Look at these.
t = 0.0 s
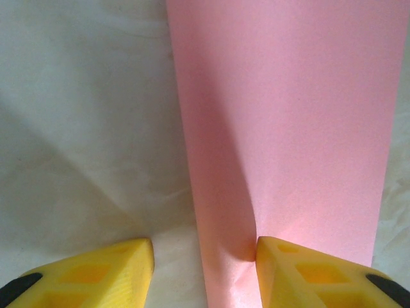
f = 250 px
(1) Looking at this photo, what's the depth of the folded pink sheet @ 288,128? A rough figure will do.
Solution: About 93 millimetres from the camera.
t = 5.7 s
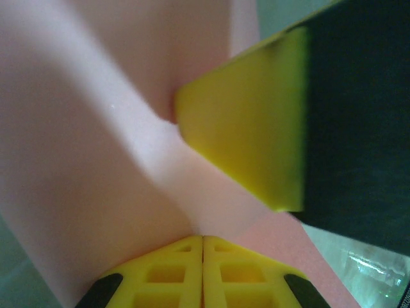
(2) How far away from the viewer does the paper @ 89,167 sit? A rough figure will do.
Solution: Looks like 68 millimetres.
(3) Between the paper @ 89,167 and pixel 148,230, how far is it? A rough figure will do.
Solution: approx 28 millimetres
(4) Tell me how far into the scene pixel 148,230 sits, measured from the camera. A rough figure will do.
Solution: Maybe 81 millimetres.
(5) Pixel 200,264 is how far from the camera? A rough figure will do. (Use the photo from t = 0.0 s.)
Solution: Depth: 101 millimetres.
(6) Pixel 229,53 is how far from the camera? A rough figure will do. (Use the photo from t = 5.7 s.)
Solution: The camera is 91 millimetres from pixel 229,53.
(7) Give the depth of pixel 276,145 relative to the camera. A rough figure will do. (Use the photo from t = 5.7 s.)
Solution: It's about 45 millimetres away.
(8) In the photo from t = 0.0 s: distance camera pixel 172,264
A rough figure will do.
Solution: Approximately 97 millimetres.
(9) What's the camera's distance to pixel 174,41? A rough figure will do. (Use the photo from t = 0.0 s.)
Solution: Roughly 73 millimetres.
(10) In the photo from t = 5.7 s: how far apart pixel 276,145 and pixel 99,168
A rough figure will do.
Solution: Somewhere around 48 millimetres.
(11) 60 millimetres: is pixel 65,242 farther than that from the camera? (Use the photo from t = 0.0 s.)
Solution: Yes.
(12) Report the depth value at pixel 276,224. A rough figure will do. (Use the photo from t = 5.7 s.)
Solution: Pixel 276,224 sits about 124 millimetres away.
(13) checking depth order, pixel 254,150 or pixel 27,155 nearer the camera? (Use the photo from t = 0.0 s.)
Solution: It looks like pixel 27,155 is nearer.
